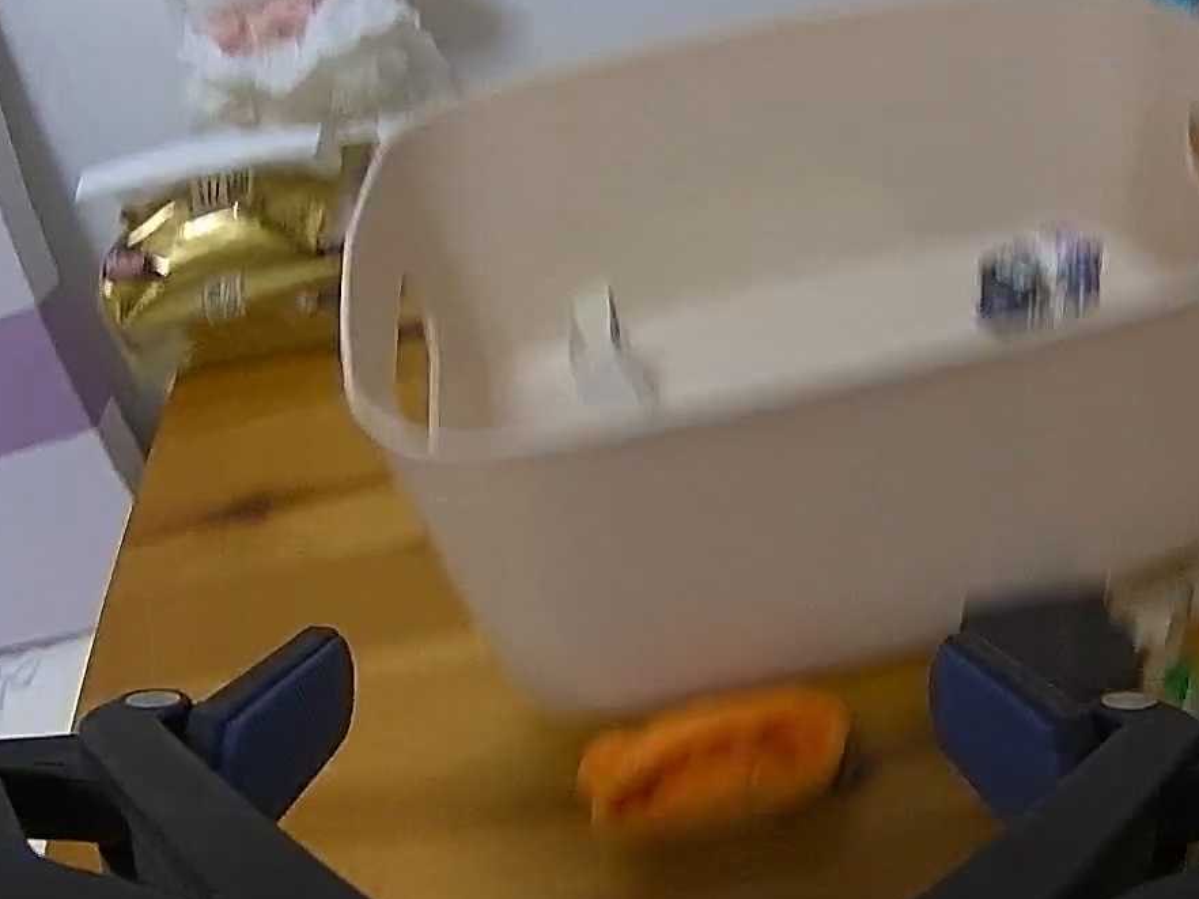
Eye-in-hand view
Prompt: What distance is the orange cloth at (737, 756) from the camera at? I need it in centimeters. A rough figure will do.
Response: The orange cloth at (737, 756) sits about 23 cm away.

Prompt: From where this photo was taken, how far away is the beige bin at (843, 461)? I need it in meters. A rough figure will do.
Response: 0.20 m or so.

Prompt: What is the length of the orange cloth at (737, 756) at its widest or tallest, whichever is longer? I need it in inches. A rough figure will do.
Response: Roughly 3 in at its longest.

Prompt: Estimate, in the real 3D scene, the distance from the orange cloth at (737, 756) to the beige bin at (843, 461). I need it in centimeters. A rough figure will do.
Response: It comes to 8 cm.

